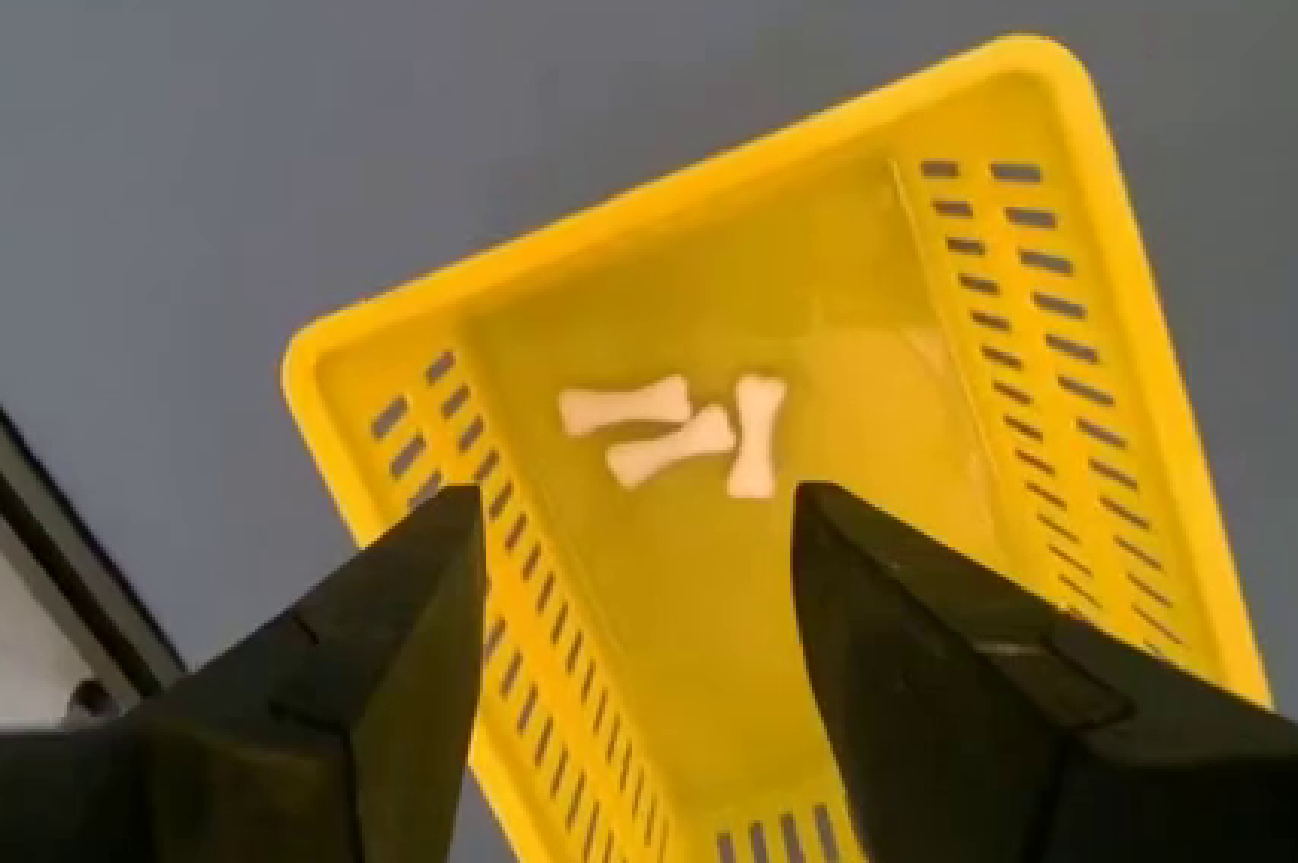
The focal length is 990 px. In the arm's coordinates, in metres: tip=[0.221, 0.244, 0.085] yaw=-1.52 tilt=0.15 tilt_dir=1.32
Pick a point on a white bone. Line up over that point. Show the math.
White bone: at (703, 439)
Where the gripper would land: (679, 323)
Error right in the picture ≈ 0.006 m
Error up in the picture ≈ -0.022 m
Picture right, in the arm's axes = (cos(yaw), sin(yaw)) = (cos(-1.52), sin(-1.52)) = (0.051, -0.999)
Picture up, in the arm's axes = (-sin(yaw), cos(yaw)) = (0.999, 0.051)
Move = error right × picture right + error up × picture up = 0.006 × (0.051, -0.999) + (-0.022) × (0.999, 0.051) = (-0.022, -0.007) m
New position = tip + move = (0.221, 0.244) + (-0.022, -0.007) = (0.199, 0.237) m
Distance to move = √((-0.022)² + (-0.007)²) = 0.023 m
Lined up before moving (within 0.02 m)? 0.023 ≥ 0.02, so no
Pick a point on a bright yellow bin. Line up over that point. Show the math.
Bright yellow bin: at (895, 259)
Where the gripper would land: (679, 323)
Error right in the picture ≈ 0.040 m
Error up in the picture ≈ 0.014 m
Picture right, in the arm's axes = (cos(yaw), sin(yaw)) = (cos(-1.52), sin(-1.52)) = (0.051, -0.999)
Picture up, in the arm's axes = (-sin(yaw), cos(yaw)) = (0.999, 0.051)
Move = error right × picture right + error up × picture up = 0.040 × (0.051, -0.999) + 0.014 × (0.999, 0.051) = (0.016, -0.039) m
New position = tip + move = (0.221, 0.244) + (0.016, -0.039) = (0.237, 0.205) m
Distance to move = √(0.016² + (-0.039)²) = 0.042 m
Lined up before moving (within 0.02 m)? 0.042 ≥ 0.02, so no
